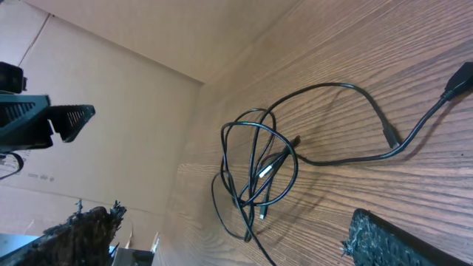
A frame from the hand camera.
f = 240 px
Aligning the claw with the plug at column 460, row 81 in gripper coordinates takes 19.7 cm right and 2.5 cm up.
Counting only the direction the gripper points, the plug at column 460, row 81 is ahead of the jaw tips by 13.8 cm.
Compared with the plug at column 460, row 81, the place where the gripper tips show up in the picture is lower.
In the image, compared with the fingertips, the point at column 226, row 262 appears lower.
